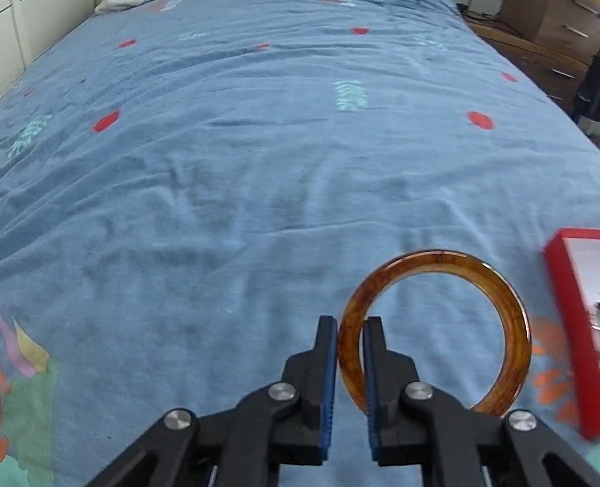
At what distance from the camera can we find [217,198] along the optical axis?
1.025 ft

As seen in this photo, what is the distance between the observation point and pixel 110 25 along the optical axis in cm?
74.9

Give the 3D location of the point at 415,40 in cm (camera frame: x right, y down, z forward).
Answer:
(24.9, -46.7, 64.3)

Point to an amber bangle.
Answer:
[503,301]

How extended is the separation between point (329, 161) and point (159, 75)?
1.179 feet

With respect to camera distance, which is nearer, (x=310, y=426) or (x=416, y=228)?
(x=310, y=426)

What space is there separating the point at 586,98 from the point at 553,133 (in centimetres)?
124.5

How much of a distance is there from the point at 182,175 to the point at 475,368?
32.0cm

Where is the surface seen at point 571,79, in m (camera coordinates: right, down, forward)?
(1.415, -0.898, 1.220)

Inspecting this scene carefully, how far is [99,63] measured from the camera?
1.810ft

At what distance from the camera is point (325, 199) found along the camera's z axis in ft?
1.028

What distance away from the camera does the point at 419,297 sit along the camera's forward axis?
0.829 ft

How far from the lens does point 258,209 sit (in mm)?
305

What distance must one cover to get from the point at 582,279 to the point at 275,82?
0.474 metres

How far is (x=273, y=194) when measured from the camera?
1.036ft

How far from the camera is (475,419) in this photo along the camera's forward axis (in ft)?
0.215

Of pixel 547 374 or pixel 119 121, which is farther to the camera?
pixel 119 121

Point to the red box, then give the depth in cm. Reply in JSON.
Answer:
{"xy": [558, 263], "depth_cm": 25.4}

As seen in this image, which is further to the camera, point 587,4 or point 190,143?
point 587,4
